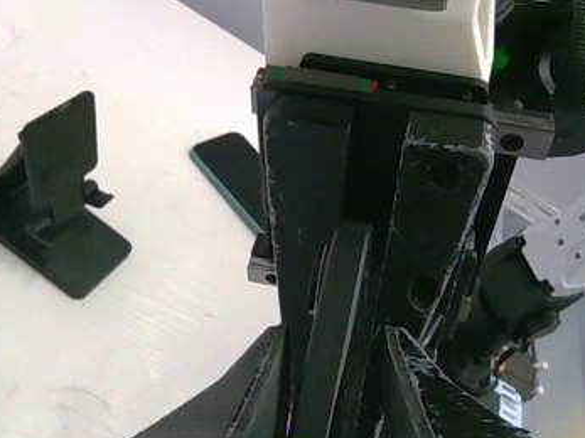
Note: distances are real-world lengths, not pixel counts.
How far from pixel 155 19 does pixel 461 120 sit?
66.2 cm

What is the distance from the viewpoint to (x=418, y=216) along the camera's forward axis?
0.16 m

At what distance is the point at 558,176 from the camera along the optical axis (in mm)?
880

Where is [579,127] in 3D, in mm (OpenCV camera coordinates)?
(117, -37, 263)

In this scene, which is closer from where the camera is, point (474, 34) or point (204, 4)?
point (474, 34)

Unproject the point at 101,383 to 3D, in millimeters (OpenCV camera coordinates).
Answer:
(-138, 120, 484)

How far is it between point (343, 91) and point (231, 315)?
432mm

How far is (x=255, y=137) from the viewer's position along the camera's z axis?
28.34 inches

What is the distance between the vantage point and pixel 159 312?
0.54m

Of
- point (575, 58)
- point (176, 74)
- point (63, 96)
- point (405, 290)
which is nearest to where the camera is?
point (405, 290)

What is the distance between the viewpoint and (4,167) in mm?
508

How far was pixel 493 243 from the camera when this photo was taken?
81.2cm

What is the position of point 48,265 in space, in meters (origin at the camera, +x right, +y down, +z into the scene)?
(-0.184, 0.036, 0.513)

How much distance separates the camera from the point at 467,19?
148 millimetres

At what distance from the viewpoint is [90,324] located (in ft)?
1.66

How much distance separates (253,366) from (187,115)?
1.969 feet

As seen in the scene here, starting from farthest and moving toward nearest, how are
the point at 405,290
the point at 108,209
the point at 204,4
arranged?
the point at 204,4, the point at 108,209, the point at 405,290

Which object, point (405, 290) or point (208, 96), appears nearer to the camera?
point (405, 290)

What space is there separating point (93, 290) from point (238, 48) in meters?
0.39

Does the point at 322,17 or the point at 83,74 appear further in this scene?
the point at 83,74

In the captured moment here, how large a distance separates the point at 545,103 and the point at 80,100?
32.3 centimetres

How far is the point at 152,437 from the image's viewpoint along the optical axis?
85 mm

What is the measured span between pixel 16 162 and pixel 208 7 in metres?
0.42
